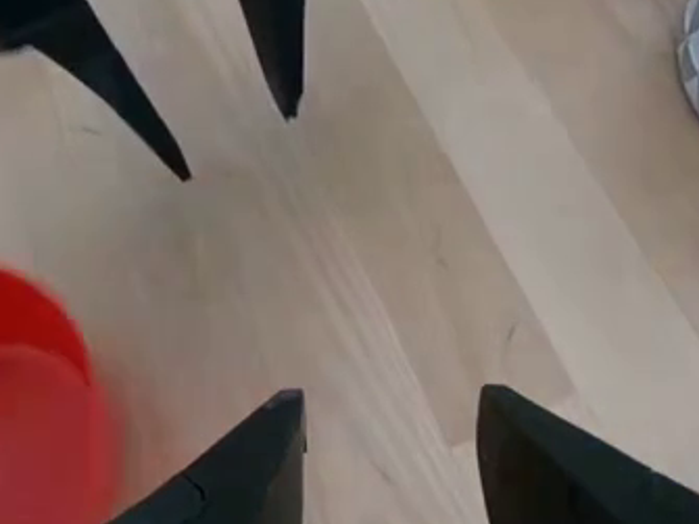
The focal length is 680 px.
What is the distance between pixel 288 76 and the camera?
0.778 ft

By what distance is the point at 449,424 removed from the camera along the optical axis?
0.734ft

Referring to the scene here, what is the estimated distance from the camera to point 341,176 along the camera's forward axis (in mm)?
267

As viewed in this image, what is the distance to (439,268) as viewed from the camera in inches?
9.78

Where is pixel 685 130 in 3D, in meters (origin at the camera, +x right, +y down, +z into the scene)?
(0.130, -0.050, 0.268)

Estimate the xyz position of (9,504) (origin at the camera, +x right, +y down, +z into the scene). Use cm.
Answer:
(-11.5, 8.2, 21.8)

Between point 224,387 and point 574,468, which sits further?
point 224,387

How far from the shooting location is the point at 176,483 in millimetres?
70

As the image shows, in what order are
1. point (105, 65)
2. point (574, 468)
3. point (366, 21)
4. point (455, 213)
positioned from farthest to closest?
point (366, 21) → point (455, 213) → point (105, 65) → point (574, 468)

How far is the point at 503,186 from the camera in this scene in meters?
0.262

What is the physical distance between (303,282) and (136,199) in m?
0.078

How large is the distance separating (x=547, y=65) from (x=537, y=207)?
0.067 meters

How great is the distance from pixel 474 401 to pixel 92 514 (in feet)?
0.431

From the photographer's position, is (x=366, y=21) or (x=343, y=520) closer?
(x=343, y=520)

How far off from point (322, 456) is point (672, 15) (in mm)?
233

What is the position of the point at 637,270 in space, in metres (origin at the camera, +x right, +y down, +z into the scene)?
(0.102, 0.003, 0.244)

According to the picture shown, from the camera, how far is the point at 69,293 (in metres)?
0.252

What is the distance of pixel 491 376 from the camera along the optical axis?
230 millimetres

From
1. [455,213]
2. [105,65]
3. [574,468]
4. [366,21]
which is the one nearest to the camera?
[574,468]

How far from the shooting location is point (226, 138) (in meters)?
0.278

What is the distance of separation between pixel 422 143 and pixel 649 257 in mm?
95

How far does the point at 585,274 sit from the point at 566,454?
0.579ft

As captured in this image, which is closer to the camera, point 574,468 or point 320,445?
point 574,468
